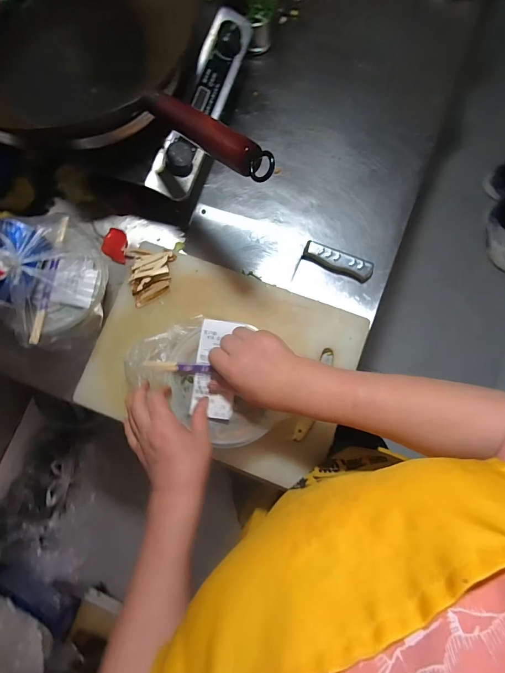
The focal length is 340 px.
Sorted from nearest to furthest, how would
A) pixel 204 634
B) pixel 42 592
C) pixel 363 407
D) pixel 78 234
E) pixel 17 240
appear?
pixel 204 634 → pixel 363 407 → pixel 17 240 → pixel 78 234 → pixel 42 592

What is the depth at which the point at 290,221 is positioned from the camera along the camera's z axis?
56.6 cm

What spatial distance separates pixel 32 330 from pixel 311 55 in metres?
0.68

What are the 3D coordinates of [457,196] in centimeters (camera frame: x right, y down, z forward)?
(88.0, -60.0, 143.7)

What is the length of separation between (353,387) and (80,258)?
0.40 meters

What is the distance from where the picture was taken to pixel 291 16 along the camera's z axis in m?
0.64

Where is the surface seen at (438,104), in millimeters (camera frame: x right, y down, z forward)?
(335, -417, 602)

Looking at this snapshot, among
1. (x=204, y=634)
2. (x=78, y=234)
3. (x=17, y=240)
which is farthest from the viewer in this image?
(x=78, y=234)

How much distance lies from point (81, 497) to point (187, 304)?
3.522ft

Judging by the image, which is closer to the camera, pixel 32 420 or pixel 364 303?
pixel 364 303

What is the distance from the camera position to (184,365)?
1.449 ft

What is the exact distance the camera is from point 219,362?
38.8cm

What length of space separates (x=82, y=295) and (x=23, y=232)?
0.350ft

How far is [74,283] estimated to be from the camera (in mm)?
482

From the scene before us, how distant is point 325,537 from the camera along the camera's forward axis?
216 mm

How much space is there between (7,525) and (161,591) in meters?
1.21

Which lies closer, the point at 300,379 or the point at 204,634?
the point at 204,634

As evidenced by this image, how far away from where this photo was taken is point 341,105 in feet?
2.00

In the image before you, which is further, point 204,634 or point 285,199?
point 285,199

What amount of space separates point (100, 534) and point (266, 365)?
124.2 cm

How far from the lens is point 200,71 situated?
0.54 metres

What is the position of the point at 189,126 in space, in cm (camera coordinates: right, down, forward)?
(-6.6, -21.9, 35.0)

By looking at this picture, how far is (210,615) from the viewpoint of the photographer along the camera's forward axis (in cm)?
20.8
